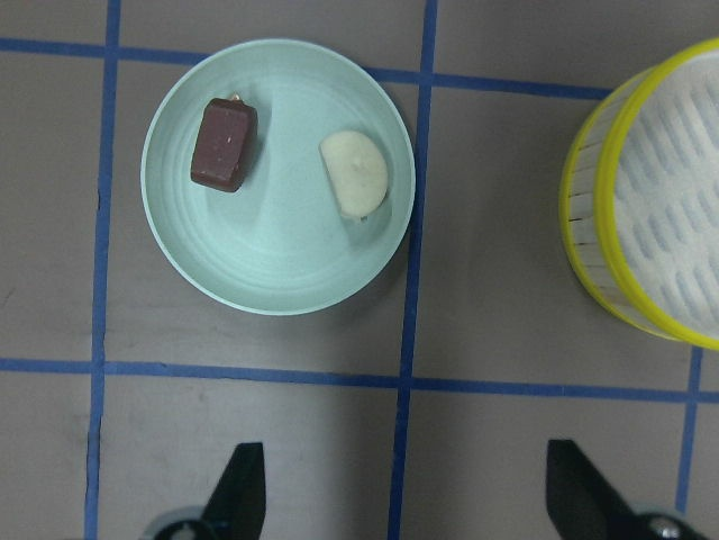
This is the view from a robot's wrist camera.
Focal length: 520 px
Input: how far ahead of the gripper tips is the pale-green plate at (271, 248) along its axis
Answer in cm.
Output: About 25.1 cm, forward only.
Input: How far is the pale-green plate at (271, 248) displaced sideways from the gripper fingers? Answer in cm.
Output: Looks like 8.4 cm to the left.
